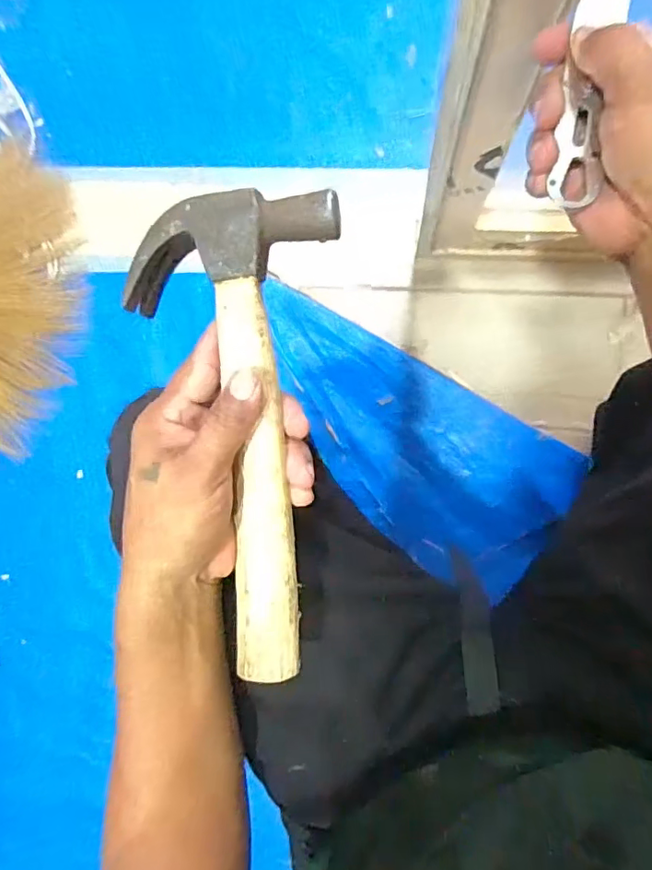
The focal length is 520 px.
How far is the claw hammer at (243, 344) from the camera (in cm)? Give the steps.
Edge pixels: (295, 195), (252, 684)
Actual size parallel to the image plane ≈ 28.5 cm
Apparent size = √((295 - 252)² + (684 - 195)²) = 491 px
Distance from the camera = focal length · actual size / apparent size = 520 · 28.5 / 491 = 30.2 cm
